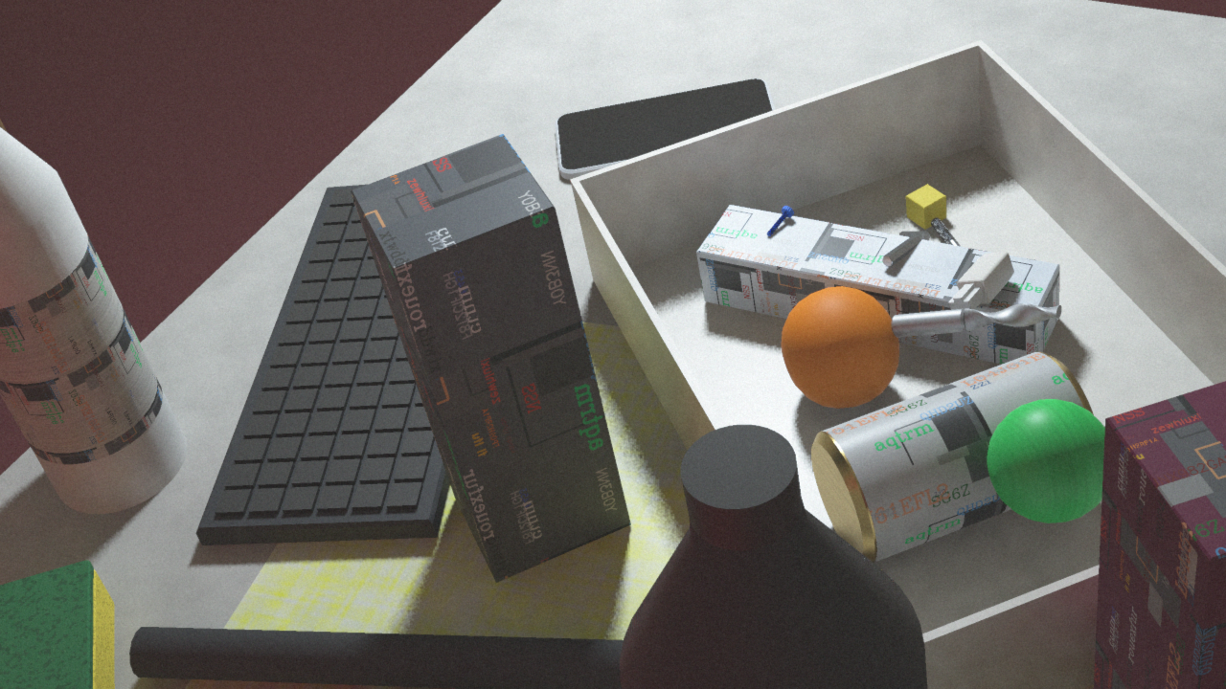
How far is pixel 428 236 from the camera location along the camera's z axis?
696mm

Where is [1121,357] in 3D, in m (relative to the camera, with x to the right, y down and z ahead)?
(0.266, 0.007, 0.858)

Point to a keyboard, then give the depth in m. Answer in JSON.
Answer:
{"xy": [330, 411], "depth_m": 0.909}

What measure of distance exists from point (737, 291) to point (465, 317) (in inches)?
10.00

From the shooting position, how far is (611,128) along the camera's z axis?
108.6cm

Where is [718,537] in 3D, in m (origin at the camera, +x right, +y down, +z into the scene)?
(0.027, 0.049, 0.419)

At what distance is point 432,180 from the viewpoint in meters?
0.727

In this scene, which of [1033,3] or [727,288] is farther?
[1033,3]

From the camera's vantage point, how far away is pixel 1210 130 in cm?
99.2

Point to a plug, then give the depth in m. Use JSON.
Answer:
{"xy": [983, 280], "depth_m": 0.831}

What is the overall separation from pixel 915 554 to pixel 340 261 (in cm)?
41.6

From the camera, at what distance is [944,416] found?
2.481 ft

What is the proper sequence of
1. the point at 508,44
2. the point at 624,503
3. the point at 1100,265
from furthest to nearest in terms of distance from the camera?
the point at 508,44 > the point at 1100,265 > the point at 624,503

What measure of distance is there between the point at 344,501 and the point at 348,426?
2.25 inches

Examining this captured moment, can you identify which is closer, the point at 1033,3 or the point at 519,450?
the point at 519,450

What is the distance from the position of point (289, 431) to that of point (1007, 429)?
39.7 cm

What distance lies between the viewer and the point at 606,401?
2.962 feet

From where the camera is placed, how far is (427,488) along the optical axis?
2.808ft

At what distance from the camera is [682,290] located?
37.72 inches
